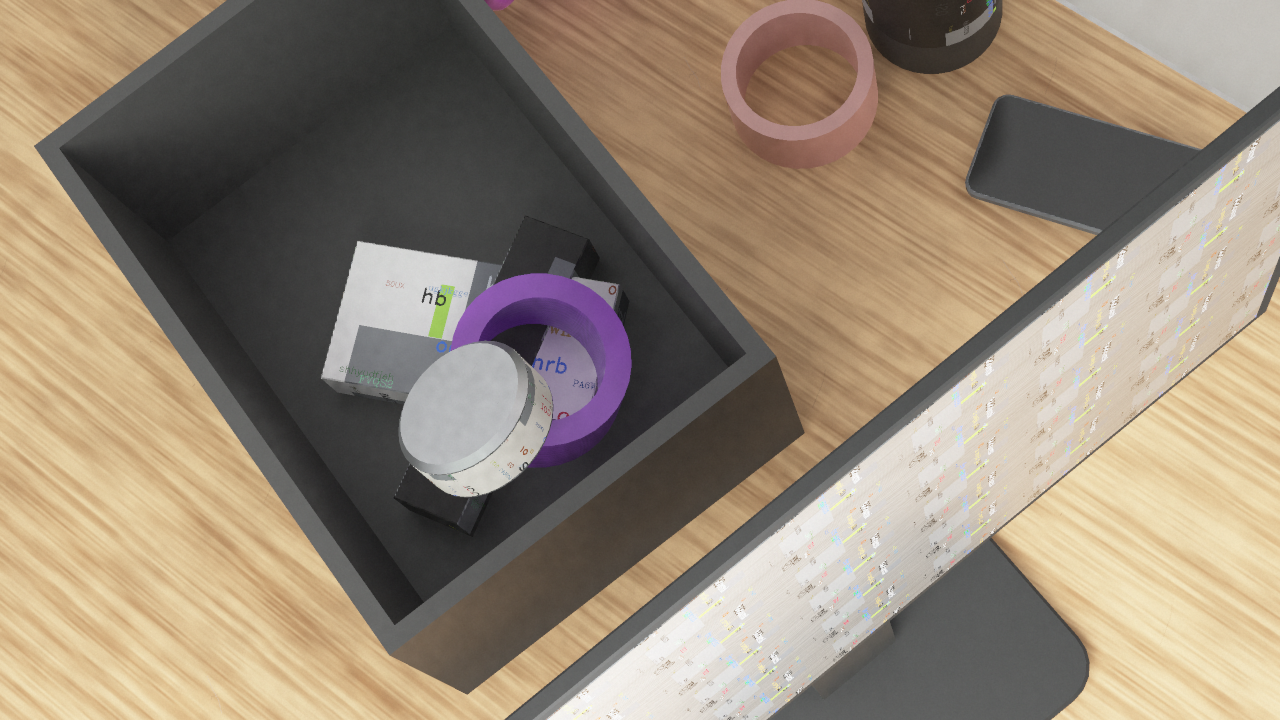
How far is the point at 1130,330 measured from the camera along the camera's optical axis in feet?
2.971

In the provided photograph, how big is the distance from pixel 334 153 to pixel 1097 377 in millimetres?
617

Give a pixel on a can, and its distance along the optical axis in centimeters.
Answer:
(476, 419), 113.7 centimeters

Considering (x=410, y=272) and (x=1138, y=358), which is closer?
(x=1138, y=358)

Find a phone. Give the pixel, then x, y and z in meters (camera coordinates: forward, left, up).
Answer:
(1067,164), at (1.289, -0.264, 0.121)

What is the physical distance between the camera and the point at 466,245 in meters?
1.346

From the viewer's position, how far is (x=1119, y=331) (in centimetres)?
89.2

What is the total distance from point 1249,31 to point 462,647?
3.674 feet

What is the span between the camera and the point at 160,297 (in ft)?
3.894

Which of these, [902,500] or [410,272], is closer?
[902,500]

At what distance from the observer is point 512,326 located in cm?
126.8

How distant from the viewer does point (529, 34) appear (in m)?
1.384

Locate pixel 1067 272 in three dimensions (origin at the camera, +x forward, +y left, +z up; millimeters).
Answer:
(769, -157, 32)

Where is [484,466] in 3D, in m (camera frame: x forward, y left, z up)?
(1.129, 0.084, -0.058)

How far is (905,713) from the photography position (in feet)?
3.975

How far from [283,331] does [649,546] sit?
11.22 inches

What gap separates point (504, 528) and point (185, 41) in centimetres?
35.0

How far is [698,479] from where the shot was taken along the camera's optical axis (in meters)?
1.211

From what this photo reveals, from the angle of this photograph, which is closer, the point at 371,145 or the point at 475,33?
the point at 475,33
